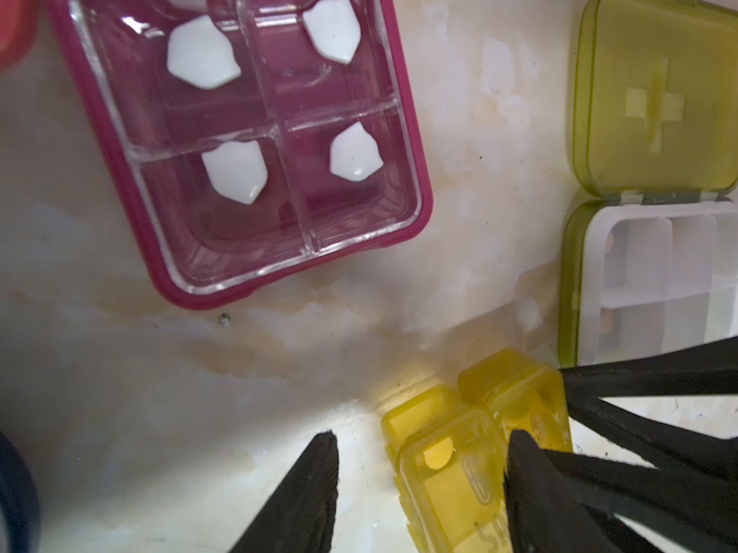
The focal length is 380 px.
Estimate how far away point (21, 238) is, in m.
0.080
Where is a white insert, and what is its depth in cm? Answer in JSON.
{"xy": [662, 254], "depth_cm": 14.9}
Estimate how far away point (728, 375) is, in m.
0.108
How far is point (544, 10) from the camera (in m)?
0.128
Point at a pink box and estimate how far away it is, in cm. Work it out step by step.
Position in the image: (219, 248)
Edges: (101, 148), (400, 43)
Size in the image = √((400 - 101)² + (148 - 43)²) = 317 px
Actual size ≈ 6.7 cm
Depth = focal length × actual size / size in the image = 380 × 6.7 / 317 = 8.0 cm
